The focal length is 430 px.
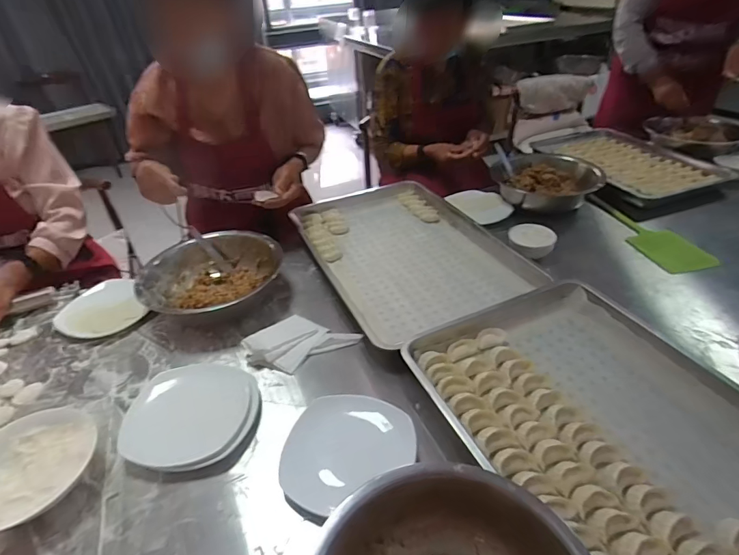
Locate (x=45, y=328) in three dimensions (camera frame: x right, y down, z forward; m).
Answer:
(-0.651, 0.102, 0.869)

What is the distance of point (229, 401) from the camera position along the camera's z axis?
664mm

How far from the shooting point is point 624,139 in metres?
1.45

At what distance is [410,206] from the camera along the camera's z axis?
46.10 inches

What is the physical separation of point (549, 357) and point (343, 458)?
384 millimetres

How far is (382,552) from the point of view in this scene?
496mm

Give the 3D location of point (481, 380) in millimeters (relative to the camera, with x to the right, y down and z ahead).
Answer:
(173, 159, 671)

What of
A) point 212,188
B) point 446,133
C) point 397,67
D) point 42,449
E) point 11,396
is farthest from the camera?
point 446,133

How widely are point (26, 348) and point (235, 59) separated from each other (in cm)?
74.3

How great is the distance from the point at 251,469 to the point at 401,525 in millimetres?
224

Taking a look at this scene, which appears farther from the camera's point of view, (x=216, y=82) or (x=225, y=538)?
(x=216, y=82)

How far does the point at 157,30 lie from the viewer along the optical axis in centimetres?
93.7

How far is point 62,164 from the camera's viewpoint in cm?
103.7

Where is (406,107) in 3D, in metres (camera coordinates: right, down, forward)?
(0.123, -0.561, 1.430)

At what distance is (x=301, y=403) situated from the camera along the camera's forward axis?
69.0 centimetres

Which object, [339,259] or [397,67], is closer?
[339,259]

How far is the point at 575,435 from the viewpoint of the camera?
586 millimetres

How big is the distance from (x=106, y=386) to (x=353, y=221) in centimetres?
66.8

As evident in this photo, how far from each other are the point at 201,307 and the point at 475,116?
1.15 m

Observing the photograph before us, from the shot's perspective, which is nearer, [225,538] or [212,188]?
[225,538]

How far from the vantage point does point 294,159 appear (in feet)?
3.53

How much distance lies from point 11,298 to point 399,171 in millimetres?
1119

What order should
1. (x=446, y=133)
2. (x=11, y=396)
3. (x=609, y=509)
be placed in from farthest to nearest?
1. (x=446, y=133)
2. (x=11, y=396)
3. (x=609, y=509)
